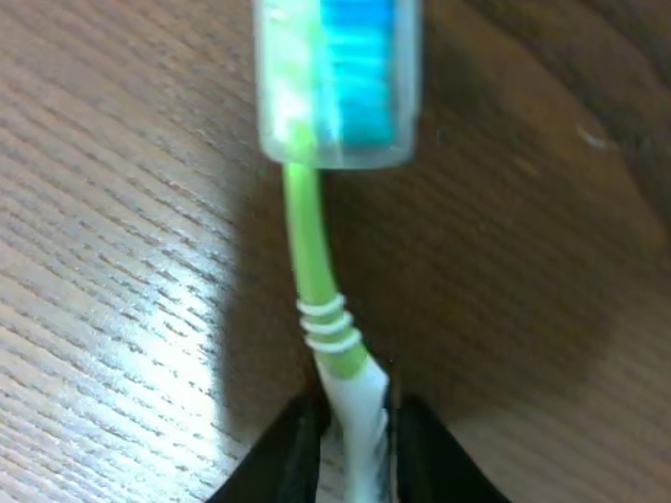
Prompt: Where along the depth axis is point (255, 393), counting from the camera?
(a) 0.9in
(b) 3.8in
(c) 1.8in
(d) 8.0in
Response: (b) 3.8in

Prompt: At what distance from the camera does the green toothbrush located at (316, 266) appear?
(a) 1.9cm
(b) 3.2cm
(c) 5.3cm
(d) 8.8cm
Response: (d) 8.8cm

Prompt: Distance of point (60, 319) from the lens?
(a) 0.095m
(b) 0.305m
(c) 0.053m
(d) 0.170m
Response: (a) 0.095m

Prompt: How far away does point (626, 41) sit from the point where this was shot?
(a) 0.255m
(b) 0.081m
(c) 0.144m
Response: (b) 0.081m

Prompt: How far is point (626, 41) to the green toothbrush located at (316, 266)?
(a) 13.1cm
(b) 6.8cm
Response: (b) 6.8cm

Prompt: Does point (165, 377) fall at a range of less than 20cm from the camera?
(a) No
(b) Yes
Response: (b) Yes

